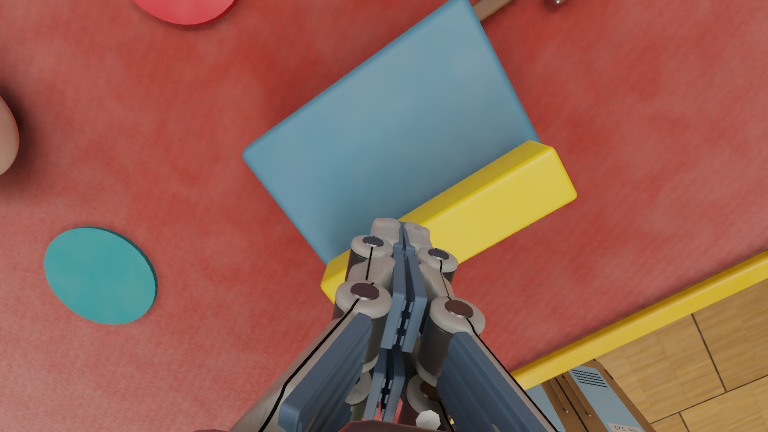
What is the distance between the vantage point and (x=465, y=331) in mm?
87

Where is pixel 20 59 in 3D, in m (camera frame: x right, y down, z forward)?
(-0.333, -0.143, 0.323)

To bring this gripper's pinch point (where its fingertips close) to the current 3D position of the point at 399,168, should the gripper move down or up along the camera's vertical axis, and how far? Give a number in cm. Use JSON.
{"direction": "up", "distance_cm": 6.6}

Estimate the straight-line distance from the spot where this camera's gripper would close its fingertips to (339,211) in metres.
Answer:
0.145

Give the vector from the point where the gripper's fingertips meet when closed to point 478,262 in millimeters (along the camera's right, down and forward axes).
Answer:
(100, 21, 237)

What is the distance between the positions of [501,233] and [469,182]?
0.041 m

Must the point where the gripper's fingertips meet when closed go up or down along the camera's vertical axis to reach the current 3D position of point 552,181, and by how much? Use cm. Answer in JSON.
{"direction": "up", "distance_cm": 5.1}

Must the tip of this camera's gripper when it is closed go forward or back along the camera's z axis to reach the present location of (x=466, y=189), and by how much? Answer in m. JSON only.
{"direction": "forward", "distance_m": 0.091}

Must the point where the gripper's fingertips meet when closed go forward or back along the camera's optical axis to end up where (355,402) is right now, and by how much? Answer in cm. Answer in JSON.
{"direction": "back", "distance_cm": 5.0}

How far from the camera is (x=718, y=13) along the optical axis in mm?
304

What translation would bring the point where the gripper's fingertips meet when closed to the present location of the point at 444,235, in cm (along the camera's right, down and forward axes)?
(3.7, -1.7, 8.7)

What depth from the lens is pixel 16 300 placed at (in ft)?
1.334

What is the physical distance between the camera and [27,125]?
34.2 centimetres

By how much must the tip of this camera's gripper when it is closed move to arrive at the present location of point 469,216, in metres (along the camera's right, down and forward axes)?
(0.053, -0.029, 0.083)

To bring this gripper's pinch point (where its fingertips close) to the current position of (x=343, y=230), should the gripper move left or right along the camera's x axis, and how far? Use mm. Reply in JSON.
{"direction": "left", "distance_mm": 36}

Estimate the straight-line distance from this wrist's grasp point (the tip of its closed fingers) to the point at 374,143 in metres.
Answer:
0.145

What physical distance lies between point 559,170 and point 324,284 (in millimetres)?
171

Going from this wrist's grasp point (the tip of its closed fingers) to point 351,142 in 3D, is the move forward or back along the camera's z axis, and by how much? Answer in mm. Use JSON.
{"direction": "forward", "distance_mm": 118}

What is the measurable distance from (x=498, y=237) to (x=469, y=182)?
0.043 metres

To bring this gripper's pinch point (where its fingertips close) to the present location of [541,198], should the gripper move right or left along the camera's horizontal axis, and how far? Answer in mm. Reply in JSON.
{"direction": "right", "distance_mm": 97}
